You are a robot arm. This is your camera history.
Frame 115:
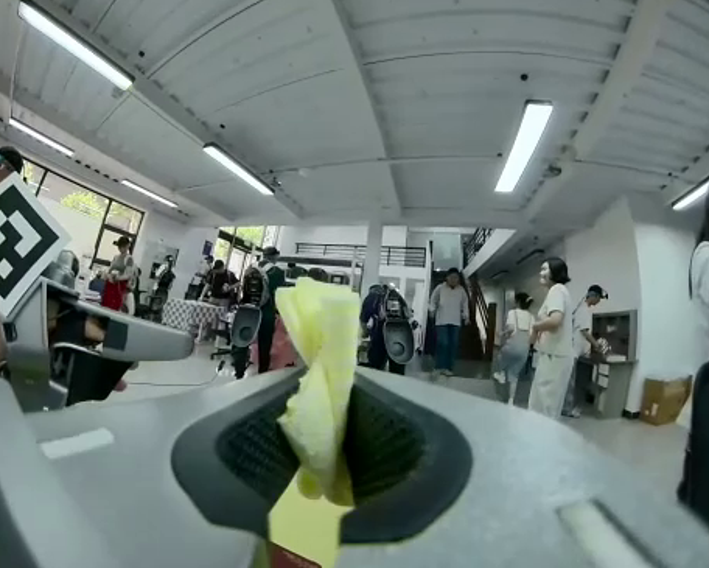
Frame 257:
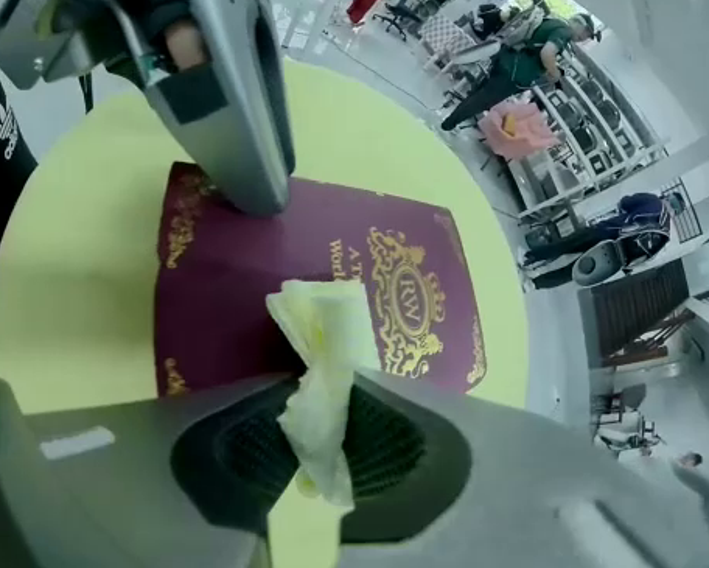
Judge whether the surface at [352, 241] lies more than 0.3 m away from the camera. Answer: Nope.
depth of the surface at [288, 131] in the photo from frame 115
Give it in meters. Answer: 2.08 m.
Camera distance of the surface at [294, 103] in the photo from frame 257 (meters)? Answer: 0.19 m.
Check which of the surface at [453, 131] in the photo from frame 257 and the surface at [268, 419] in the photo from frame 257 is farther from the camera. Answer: The surface at [453, 131] in the photo from frame 257.
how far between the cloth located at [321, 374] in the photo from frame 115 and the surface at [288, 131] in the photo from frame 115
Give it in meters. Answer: 2.66 m.
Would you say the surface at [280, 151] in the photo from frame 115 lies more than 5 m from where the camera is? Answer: Nope.
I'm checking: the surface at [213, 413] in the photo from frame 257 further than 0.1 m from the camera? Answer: Nope.
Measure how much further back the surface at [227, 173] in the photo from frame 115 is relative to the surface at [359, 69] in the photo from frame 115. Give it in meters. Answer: 1.54 m.
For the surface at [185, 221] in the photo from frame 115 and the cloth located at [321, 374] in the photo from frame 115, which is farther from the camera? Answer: The surface at [185, 221] in the photo from frame 115.
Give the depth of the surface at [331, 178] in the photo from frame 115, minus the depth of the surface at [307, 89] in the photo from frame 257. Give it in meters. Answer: 2.73 m.
